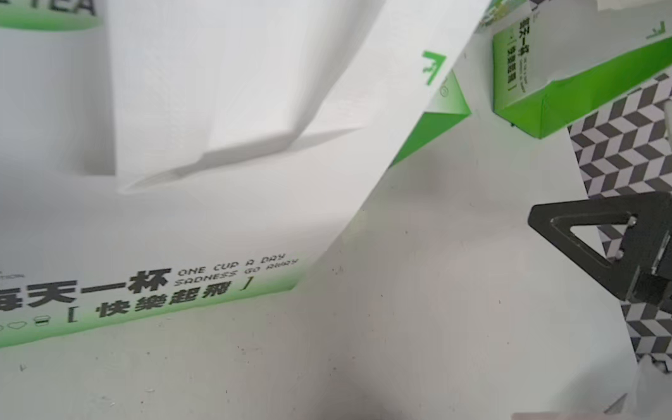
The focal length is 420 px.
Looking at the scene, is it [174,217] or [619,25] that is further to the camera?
[619,25]

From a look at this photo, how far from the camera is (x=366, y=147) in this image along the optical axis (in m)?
0.209

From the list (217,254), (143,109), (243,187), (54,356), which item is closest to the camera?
(143,109)

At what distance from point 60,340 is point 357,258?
0.828 feet

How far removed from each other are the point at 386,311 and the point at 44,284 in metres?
0.300

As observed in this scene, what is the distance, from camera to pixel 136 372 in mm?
268

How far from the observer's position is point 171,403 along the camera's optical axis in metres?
0.277

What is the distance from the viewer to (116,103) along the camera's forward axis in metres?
0.096

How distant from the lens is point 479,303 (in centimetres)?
49.2

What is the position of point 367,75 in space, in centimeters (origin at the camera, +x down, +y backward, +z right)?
(-4.8, -16.7, 1.1)

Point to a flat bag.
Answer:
[99, 135]

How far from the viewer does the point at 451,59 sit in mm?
190

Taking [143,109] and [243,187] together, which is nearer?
[143,109]

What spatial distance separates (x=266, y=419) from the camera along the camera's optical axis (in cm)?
31.5

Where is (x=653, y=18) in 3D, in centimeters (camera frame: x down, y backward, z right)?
(-17.6, -45.7, 30.3)

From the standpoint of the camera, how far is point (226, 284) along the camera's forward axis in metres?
0.261

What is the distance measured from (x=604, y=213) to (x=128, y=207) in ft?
0.948

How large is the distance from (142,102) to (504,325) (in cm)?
49.1
